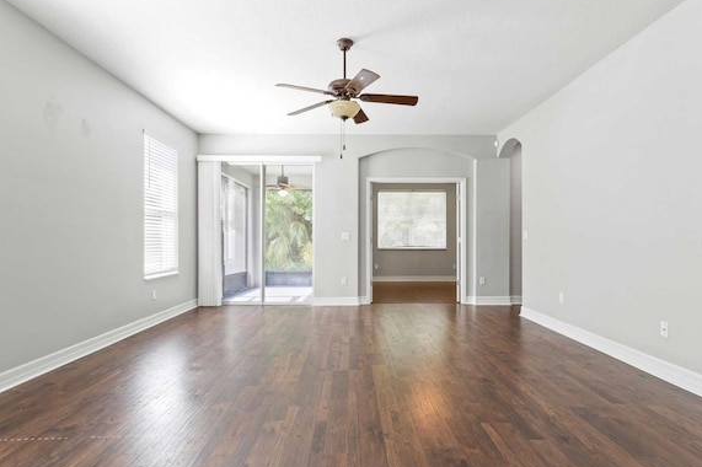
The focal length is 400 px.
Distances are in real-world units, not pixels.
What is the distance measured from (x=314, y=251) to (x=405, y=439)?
15.2ft

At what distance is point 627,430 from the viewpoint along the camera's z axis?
85.1 inches

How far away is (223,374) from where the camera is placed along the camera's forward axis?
312 cm

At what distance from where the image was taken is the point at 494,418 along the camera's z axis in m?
2.30

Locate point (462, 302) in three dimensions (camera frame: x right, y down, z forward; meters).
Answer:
(1.89, 1.18, 6.76)

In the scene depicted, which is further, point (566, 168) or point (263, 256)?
point (263, 256)

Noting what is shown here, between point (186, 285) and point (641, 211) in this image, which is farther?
point (186, 285)

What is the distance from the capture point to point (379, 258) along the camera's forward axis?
404 inches

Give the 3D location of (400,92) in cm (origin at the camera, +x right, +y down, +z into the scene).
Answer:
(57, -164, 474)

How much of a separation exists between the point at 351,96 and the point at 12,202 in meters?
2.77

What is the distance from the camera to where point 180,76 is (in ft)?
13.9

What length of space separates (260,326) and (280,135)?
317 cm

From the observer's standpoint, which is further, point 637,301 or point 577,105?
point 577,105

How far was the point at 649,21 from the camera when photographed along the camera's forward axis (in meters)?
3.20

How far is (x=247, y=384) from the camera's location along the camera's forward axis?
290 centimetres

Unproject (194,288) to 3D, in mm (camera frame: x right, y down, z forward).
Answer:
(-2476, 870, 6370)

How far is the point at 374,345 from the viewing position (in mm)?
3980

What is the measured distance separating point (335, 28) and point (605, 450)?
3.34m

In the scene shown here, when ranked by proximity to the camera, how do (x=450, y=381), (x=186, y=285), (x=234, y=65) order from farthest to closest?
(x=186, y=285) → (x=234, y=65) → (x=450, y=381)

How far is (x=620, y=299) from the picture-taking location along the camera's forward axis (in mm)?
3584

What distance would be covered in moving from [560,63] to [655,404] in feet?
10.1

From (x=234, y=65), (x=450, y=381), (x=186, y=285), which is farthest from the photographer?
(x=186, y=285)

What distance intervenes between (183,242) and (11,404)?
140 inches
